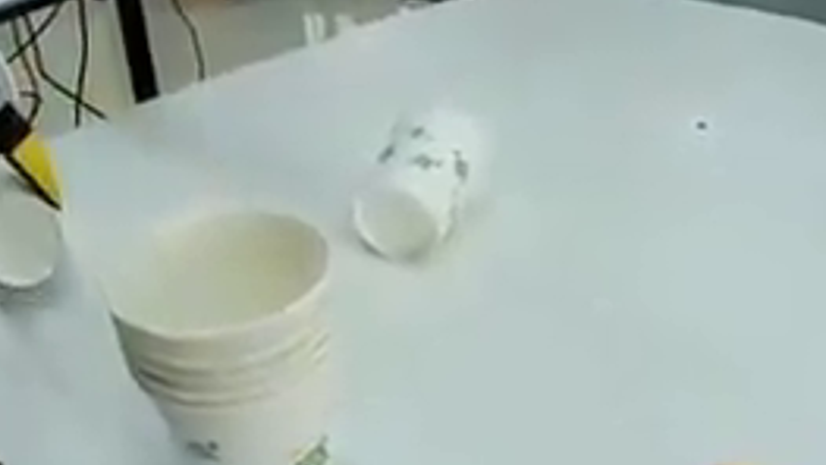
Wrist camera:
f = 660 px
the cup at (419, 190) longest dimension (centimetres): 10
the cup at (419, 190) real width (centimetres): 6
